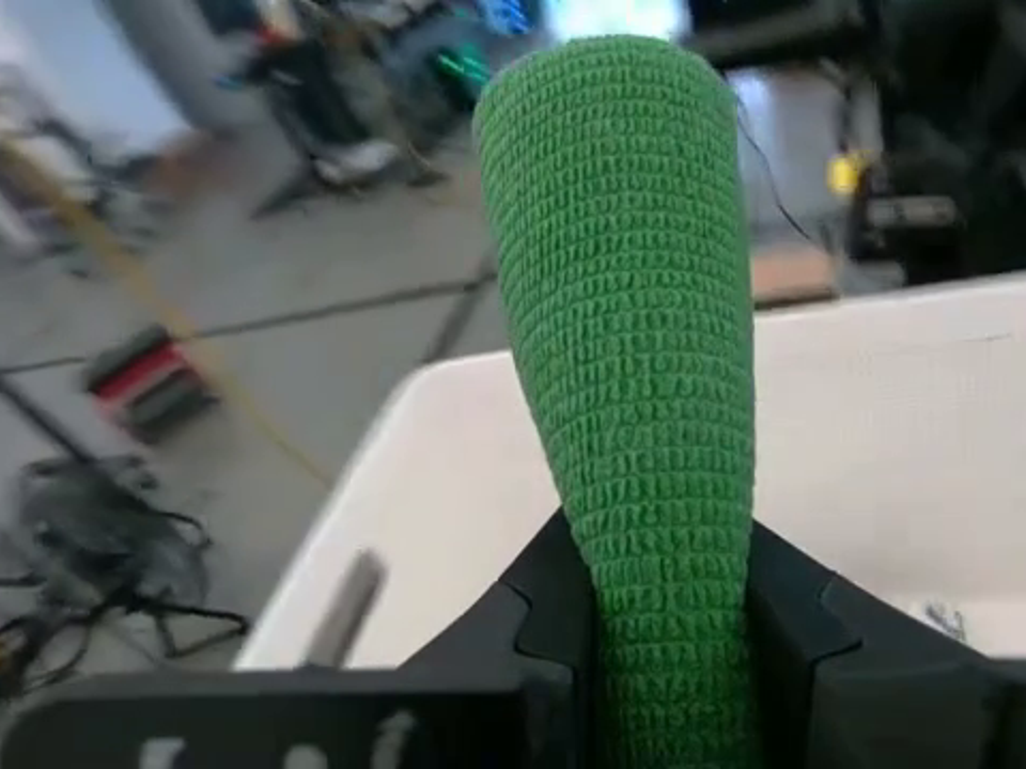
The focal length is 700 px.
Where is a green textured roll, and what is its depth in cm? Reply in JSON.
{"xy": [605, 137], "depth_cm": 8.4}
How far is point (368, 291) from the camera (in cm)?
322.6
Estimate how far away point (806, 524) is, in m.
0.40
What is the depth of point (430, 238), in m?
3.46
